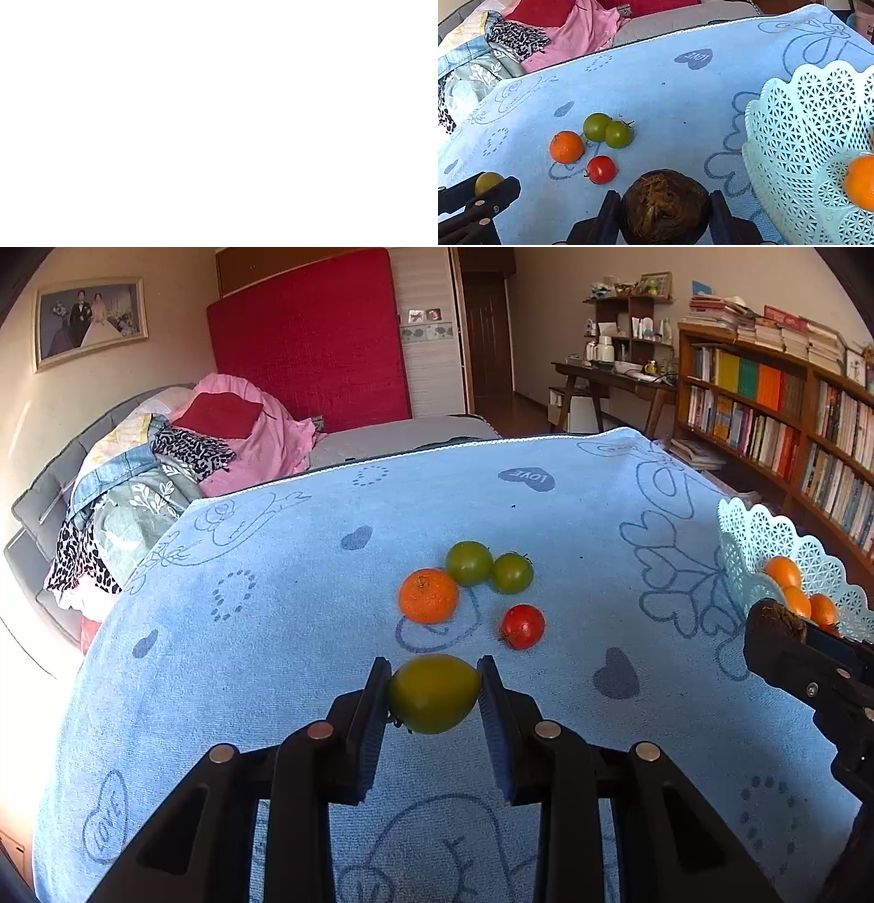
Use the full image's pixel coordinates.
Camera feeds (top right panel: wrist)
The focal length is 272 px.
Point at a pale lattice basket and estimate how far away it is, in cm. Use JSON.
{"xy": [819, 115], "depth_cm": 20.2}
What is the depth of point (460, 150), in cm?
39.9
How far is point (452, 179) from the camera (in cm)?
33.3
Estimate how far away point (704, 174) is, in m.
0.232
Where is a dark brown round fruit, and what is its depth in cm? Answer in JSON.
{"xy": [664, 218], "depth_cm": 10.4}
